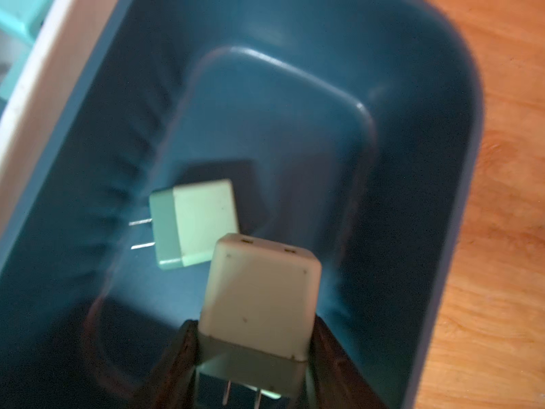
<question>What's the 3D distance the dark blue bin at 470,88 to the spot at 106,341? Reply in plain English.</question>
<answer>I'd say 23.2 centimeters.</answer>
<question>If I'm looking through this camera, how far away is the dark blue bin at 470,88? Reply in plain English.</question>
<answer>That's 11.3 centimeters.</answer>
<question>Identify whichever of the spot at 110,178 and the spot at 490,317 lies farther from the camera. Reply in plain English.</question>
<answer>The spot at 490,317 is more distant.</answer>
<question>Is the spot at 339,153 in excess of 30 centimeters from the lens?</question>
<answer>no</answer>
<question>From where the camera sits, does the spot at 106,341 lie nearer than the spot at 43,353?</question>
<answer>no</answer>
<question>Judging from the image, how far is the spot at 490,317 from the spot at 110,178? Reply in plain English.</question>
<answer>26.4 centimeters</answer>
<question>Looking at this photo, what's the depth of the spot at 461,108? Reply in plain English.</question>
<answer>About 11.6 centimeters from the camera.</answer>
